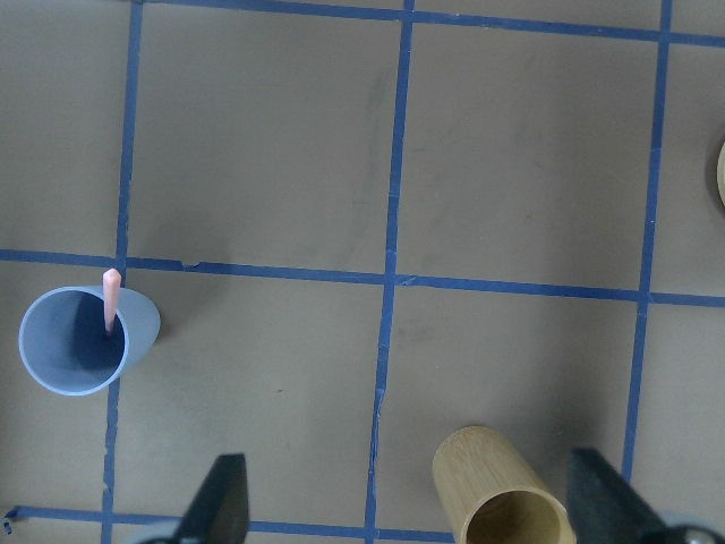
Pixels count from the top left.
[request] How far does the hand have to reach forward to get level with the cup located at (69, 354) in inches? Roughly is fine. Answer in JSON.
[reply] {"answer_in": 10}
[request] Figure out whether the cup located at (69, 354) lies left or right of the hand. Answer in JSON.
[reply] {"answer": "left"}
